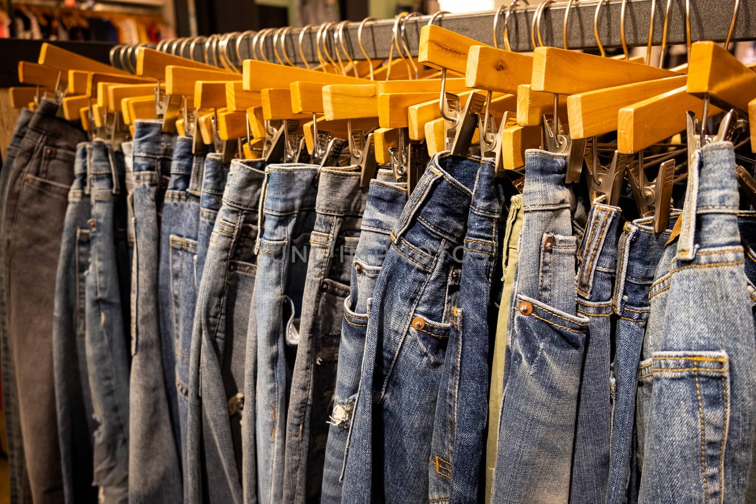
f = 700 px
[request] Give me a length estimate for the belt loop near (x=690, y=211). Give it in centimetres. Number only.
[reply] 6.3
[request] What distance separates the belt loop near (x=690, y=211) from the camera? Give it in centimetres. Number only.
[reply] 40.3
